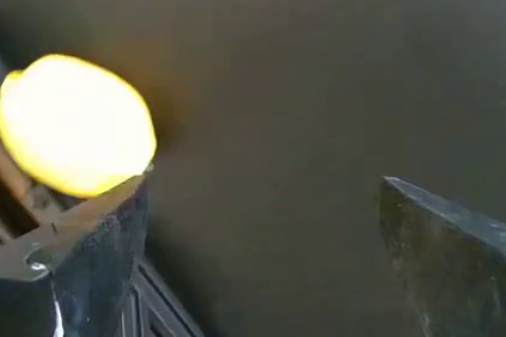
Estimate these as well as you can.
**Side offset from my fingertips to the glossy yellow lemon at pixel (75, 127)?
A. 7.9 centimeters to the left B. 7.9 centimeters to the right**
A.

**Is the glossy yellow lemon at pixel (75, 127) beyond where the jaws end up after a 4 centimeters advance along their pointing direction?
A. Yes B. No**
A.

